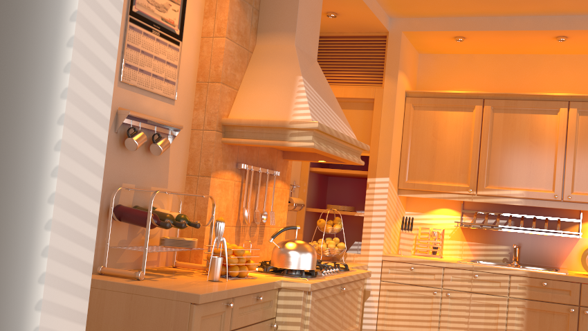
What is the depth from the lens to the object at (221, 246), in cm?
274.1
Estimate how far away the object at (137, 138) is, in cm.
276.2
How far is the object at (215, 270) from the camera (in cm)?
275.0
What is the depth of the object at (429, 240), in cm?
474.9
